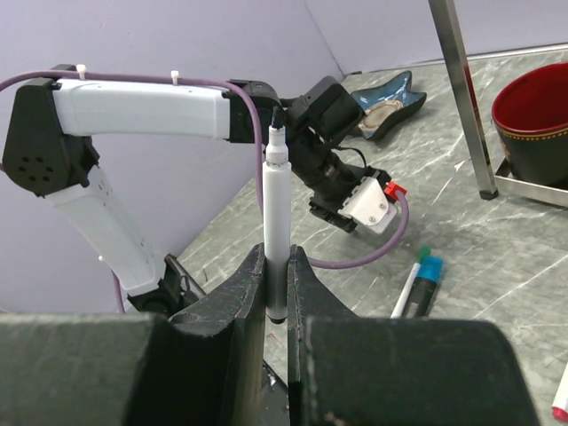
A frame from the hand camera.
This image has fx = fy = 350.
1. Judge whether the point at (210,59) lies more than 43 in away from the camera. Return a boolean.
false
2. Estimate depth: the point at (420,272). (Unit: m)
About 0.446 m.
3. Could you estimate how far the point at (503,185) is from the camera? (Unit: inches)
17.5 in, roughly.
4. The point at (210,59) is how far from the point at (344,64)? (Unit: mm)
Somewhere around 411 mm.
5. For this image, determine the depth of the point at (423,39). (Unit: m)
Roughly 0.802 m from the viewpoint.
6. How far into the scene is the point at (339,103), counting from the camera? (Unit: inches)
It's roughly 16.3 in from the lens.
